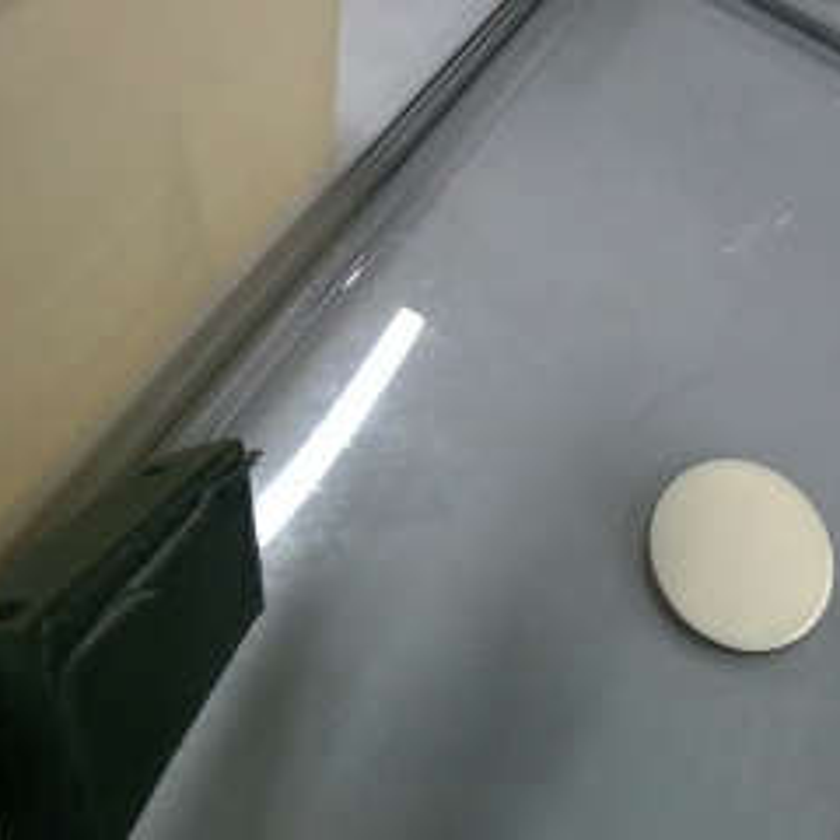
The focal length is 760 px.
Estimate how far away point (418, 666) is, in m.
0.123
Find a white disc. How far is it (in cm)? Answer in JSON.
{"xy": [740, 551], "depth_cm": 13.7}
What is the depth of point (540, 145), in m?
0.172
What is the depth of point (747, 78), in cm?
19.5
